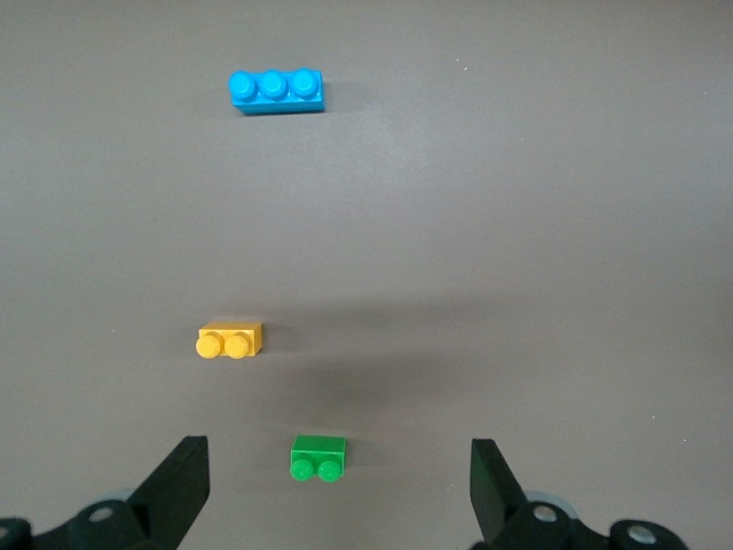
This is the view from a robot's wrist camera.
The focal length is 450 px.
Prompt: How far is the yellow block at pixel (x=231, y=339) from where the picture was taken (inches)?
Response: 18.9 in

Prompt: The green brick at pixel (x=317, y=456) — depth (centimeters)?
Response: 51.8 cm

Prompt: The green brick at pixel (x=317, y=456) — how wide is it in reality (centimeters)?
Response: 6.5 cm

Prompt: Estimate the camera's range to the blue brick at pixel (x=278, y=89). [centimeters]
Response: 44.7 cm

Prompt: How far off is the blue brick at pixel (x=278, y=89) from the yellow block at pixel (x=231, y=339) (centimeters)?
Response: 26.5 cm

